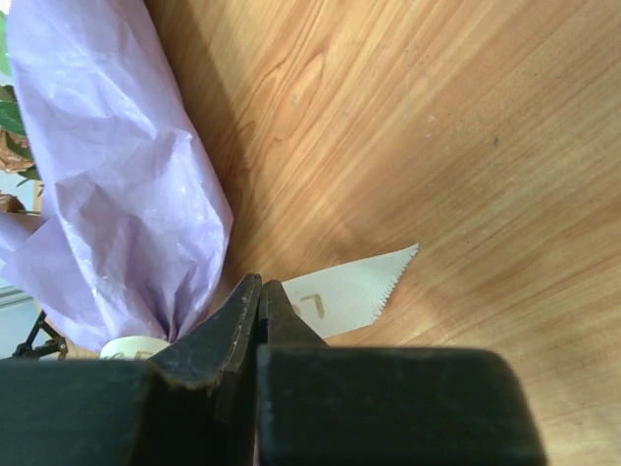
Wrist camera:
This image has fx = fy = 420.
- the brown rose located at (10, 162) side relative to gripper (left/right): left
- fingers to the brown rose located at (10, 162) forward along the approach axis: 22.2 centimeters
